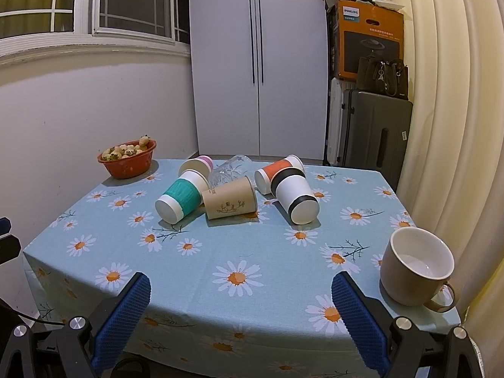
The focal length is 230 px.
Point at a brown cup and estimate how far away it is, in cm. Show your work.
Position in the image: (232, 198)
Endpoints: (204, 205), (254, 192)
Span in the image = √((254 − 204)² + (205 − 192)²) = 52 px
Actual span ≈ 8.7 cm
Distance from the camera = focal length × actual span ÷ span in the image = 230 × 8.7 ÷ 52 = 38.5 cm
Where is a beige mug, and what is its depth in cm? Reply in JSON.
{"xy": [418, 263], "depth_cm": 26.1}
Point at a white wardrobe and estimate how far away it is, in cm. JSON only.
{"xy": [257, 20], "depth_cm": 123.8}
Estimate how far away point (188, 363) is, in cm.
35.7
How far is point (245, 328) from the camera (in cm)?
24.3
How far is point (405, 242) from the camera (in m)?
0.267
